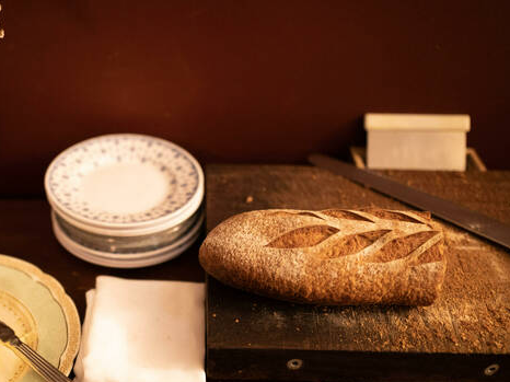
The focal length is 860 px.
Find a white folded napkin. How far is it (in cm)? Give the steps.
Position in the image: (142, 338)
Edge pixels: (80, 350), (204, 326)
Span in the image = √((204 - 80)² + (350 - 326)²) = 126 px
Real span ≈ 12.6 cm
Depth = focal length · real span / span in the image = 860 · 12.6 / 126 = 86.0 cm
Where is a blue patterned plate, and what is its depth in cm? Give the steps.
Position in the image: (125, 184)
Edge pixels: (45, 184), (204, 184)
Span in the image = 204 - 45 = 159 px
Real span ≈ 18.3 cm
Depth = focal length · real span / span in the image = 860 · 18.3 / 159 = 99.0 cm
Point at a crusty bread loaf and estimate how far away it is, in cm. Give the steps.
Position in the image: (331, 255)
Edge pixels: (199, 251), (444, 259)
Span in the image = √((444 - 199)² + (259 - 251)²) = 245 px
Real span ≈ 23.7 cm
Depth = focal length · real span / span in the image = 860 · 23.7 / 245 = 83.2 cm
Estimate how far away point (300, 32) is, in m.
0.970
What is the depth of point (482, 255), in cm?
89.0
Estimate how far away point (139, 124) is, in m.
1.054
